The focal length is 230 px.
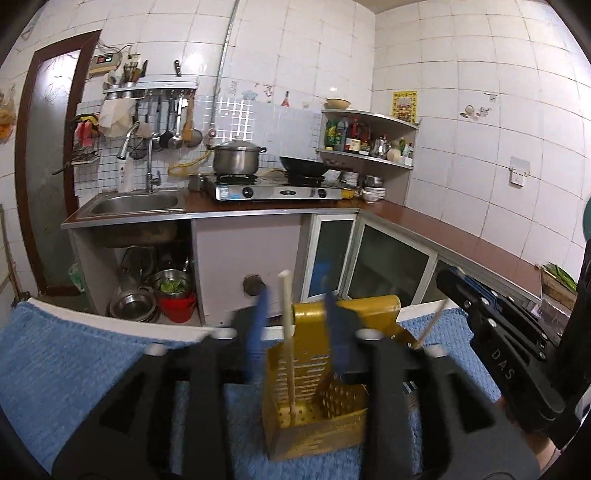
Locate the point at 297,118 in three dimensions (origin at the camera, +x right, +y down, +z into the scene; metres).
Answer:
(0.019, -0.849, 1.507)

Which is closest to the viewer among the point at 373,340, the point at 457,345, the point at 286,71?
the point at 373,340

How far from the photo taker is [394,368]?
0.188ft

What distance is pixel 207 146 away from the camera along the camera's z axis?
1221 mm

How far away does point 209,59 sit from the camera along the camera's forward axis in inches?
41.05

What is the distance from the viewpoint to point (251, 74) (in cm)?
121.7

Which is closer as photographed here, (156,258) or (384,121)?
(156,258)

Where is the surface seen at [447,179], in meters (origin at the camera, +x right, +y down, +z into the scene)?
(1.046, -0.383, 1.274)

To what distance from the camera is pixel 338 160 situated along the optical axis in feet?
5.71

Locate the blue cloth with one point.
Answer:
(74, 369)

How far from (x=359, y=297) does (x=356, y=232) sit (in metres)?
0.41

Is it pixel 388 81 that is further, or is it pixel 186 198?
pixel 388 81

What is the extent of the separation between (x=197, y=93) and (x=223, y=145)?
0.50 meters

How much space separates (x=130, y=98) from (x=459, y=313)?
5.420 ft

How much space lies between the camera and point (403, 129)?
1.47 meters

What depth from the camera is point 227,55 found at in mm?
1083

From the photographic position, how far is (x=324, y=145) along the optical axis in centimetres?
166.9

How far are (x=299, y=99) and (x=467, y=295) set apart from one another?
5.538 feet
